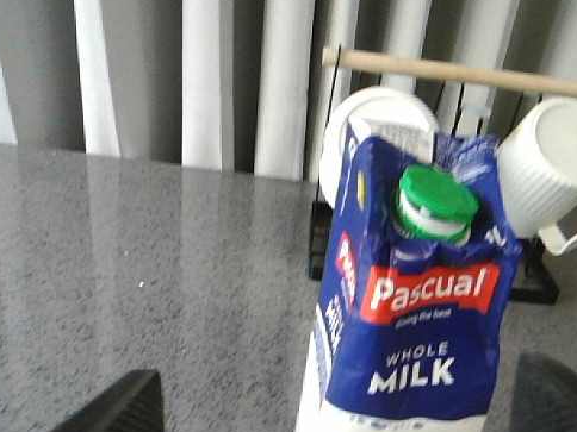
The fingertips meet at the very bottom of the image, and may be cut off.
Relative to my fingertips, how far to the side is the milk at 405,350?
1) right 22 mm
2) left 22 mm
1
How far should the end effector advance along its axis to be level with the milk at 405,350?
1) 94 mm
2) 59 mm
1
